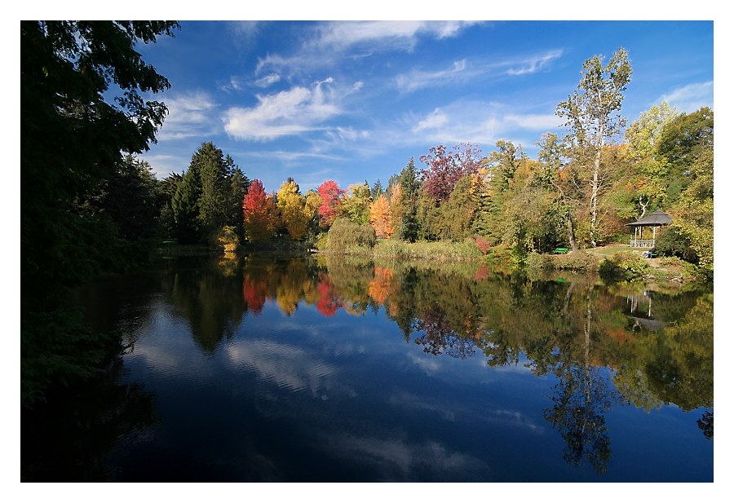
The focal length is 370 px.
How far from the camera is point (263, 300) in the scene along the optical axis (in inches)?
522

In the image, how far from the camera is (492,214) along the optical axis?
1190 inches

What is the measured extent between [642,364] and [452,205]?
25.9m

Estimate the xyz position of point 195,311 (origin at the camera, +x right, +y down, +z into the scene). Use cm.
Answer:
(-513, 178, 1116)

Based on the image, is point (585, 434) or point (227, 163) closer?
point (585, 434)

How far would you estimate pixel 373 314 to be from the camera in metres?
11.7

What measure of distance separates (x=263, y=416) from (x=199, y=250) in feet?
118

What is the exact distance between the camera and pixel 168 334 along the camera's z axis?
8.59 meters

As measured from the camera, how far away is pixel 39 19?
14.9 feet

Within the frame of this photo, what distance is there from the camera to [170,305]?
11859 mm

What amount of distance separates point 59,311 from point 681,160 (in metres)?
41.3

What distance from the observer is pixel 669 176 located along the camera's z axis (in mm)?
31906

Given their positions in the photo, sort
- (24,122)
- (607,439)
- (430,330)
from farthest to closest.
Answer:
(430,330) → (607,439) → (24,122)

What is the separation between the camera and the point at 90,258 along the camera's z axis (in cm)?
464

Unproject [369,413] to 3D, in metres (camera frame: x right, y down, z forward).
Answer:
(0.03, 2.31, 5.30)

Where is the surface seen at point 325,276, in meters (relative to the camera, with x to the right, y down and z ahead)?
(-2.26, 1.39, 20.48)

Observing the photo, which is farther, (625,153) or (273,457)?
(625,153)

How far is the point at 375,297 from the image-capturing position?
14531 mm

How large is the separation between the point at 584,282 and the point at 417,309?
10.5 m

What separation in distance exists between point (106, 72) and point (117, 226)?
2270mm

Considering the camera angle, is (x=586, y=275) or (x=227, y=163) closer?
(x=586, y=275)

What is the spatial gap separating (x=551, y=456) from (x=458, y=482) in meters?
1.30

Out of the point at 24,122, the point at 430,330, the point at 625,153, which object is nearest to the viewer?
the point at 24,122
